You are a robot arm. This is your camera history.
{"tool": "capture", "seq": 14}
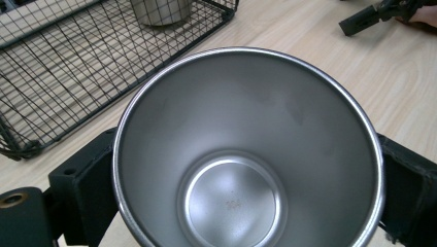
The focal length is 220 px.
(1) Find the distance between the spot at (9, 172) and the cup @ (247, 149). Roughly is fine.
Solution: 0.23 m
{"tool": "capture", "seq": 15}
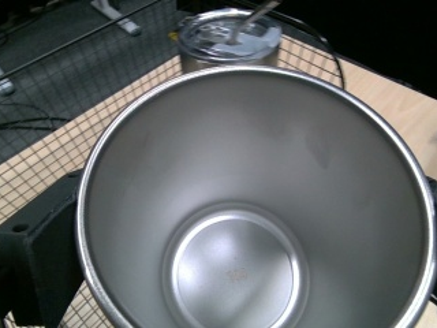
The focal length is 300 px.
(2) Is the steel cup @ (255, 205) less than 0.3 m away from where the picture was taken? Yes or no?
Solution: yes
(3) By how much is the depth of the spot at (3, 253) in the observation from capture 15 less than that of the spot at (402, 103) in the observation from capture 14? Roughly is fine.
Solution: 0.18 m
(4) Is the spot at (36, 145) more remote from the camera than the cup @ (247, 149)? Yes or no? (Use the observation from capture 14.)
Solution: yes
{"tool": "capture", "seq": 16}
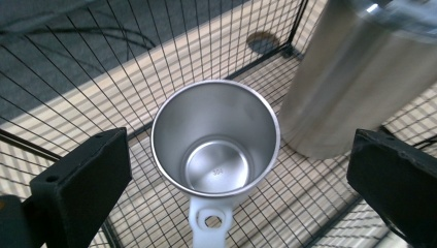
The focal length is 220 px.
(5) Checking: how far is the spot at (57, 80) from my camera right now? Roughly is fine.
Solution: 1.02 m
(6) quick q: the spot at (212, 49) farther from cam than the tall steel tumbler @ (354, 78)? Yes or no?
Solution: yes
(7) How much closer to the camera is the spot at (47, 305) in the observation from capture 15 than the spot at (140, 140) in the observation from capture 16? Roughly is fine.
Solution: 0.20 m
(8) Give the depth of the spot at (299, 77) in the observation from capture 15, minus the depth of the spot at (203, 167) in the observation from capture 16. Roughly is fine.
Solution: -0.14 m
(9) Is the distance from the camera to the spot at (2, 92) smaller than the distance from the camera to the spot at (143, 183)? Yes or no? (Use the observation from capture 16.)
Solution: no
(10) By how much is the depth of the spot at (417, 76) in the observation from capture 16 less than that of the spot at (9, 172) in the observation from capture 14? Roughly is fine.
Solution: 0.08 m
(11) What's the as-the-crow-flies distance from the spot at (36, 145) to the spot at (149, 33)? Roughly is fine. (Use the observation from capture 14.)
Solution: 0.20 m
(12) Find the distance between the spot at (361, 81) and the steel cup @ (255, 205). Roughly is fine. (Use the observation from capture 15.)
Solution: 0.44 m
